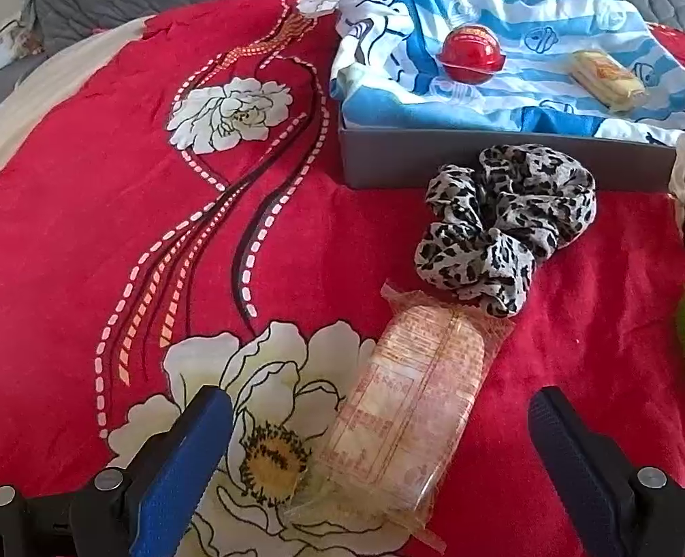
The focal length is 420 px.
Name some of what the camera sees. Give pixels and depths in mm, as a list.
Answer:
- snack packet [408,415]: 126 mm
- red flowered cover [49,231]: 202 mm

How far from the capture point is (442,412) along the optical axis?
127 mm

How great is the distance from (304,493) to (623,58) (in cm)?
44.3

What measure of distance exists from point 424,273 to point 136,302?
0.420ft

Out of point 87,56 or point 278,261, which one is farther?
point 87,56

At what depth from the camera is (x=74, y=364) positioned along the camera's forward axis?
154 mm

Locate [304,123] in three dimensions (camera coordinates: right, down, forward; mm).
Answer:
(-26, -99, 258)

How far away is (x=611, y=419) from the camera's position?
136mm

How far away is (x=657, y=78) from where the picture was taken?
0.263m

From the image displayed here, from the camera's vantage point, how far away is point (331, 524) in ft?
0.415

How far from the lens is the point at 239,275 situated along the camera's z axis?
0.619 feet

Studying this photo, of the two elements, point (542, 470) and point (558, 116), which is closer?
point (542, 470)

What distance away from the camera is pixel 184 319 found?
0.173 m

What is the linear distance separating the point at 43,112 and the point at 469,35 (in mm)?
384

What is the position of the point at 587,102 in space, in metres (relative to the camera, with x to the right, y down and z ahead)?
(0.189, -0.140, 0.269)

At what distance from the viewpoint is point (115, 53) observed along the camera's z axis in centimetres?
37.2

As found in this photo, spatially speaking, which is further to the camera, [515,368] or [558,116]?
[558,116]

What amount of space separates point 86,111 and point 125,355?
22.2cm
